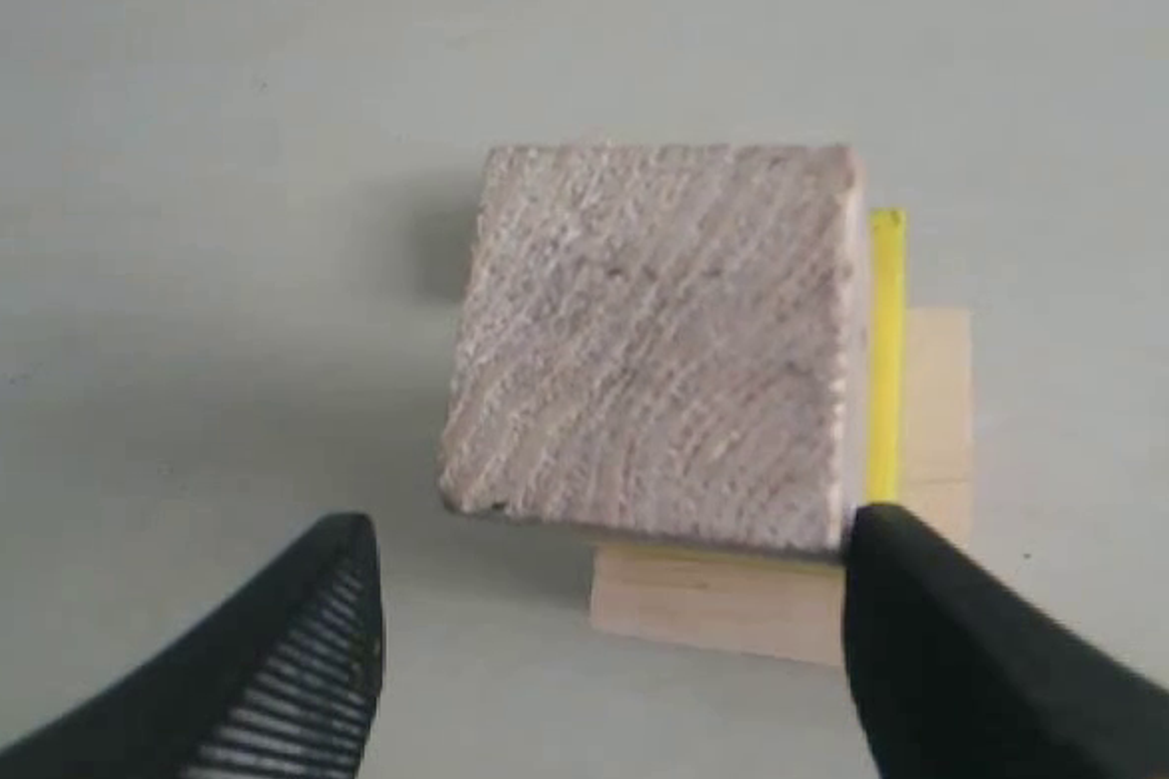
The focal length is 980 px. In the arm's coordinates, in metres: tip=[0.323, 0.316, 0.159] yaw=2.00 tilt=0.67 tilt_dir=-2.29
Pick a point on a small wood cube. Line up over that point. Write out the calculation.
Small wood cube: at (664, 375)
Going straight down, the gripper lands at: (745, 573)
Error right in the picture ≈ 0.007 m, ignoring height (the point only appears left of the landing spot because of the viewpoint)
Error up in the picture ≈ 0.025 m
Picture right, in the arm's axes = (cos(yaw), sin(yaw)) = (cos(2.00), sin(2.00)) = (-0.416, 0.909)
Picture up, in the arm's axes = (-sin(yaw), cos(yaw)) = (-0.909, -0.416)
Move = error right * picture right + error up * picture up = 0.007 * (-0.416, 0.909) + 0.025 * (-0.909, -0.416) = (-0.026, -0.004) m
Goal = tip + move = (0.323, 0.316) + (-0.026, -0.004) = (0.297, 0.312) m
Length of the move = sqrt((-0.026)^2 + (-0.004)^2) = 0.026 m
Lined up to begin with (within 0.02 m)? 0.026 >= 0.02, so no
